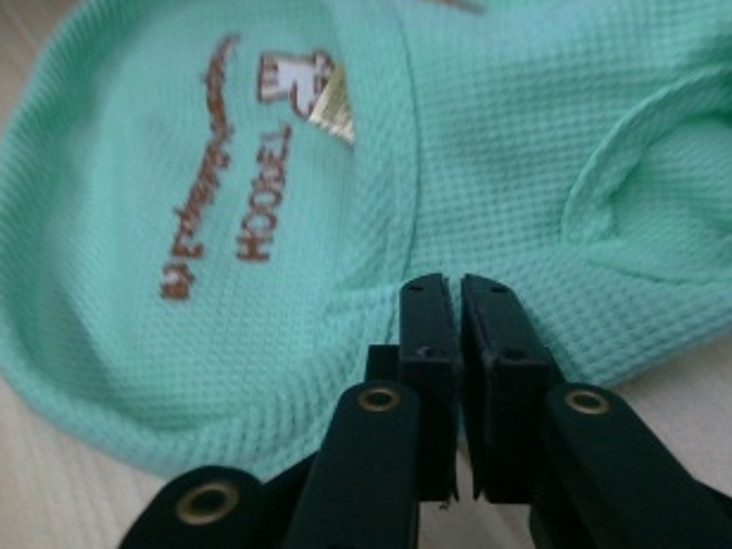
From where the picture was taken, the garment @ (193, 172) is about 12.9 cm away.
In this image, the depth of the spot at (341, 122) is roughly 12.6 cm.
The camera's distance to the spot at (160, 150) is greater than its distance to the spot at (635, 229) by 3.5 cm.
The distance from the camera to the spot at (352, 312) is 10.0 cm.
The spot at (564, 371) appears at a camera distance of 8.4 cm.
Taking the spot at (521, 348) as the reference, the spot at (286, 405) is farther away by 2.0 cm.
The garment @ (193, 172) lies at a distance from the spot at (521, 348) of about 9.2 cm.
